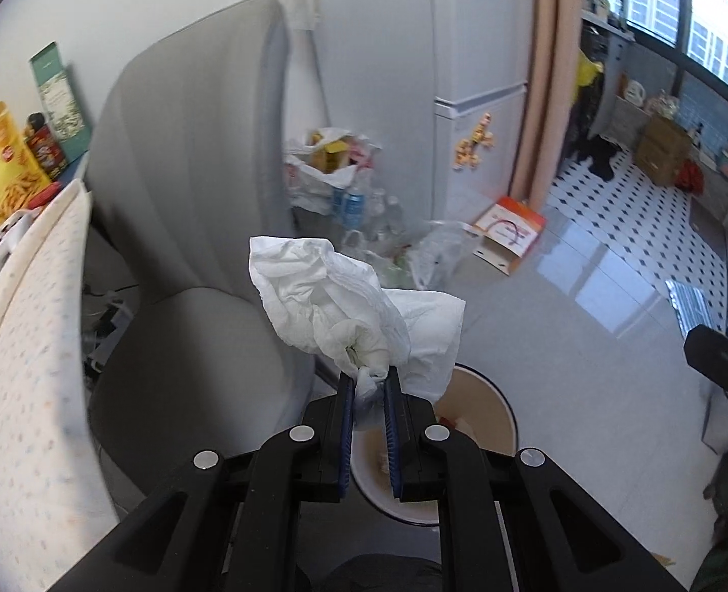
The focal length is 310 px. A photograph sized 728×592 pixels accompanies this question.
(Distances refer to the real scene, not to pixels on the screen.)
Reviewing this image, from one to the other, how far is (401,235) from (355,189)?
230mm

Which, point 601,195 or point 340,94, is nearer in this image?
point 340,94

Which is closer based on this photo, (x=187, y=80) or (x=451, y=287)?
(x=187, y=80)

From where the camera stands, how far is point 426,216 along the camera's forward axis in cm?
96.0

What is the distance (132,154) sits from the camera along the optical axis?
374 mm

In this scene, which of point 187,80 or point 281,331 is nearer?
point 281,331

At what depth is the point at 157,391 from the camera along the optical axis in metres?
0.44

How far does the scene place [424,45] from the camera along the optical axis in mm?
533

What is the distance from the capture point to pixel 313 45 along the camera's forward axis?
2.539ft

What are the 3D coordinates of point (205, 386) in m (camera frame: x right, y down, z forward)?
(-0.257, 0.146, 0.443)

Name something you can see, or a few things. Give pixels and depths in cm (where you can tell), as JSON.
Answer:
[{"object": "round cream waste bin", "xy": [497, 402], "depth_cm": 41.4}, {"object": "crumpled white tissue", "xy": [341, 300], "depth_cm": 10.9}, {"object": "padded board", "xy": [27, 351]}]

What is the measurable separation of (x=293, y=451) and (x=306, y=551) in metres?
0.84

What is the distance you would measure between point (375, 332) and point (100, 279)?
1.15 metres

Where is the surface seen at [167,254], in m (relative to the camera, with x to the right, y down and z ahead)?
(-0.374, -0.078, 0.506)

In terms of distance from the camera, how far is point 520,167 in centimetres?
102.2

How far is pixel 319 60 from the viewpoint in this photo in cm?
80.6

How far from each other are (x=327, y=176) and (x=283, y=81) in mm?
635

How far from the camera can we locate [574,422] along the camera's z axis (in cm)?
71.3
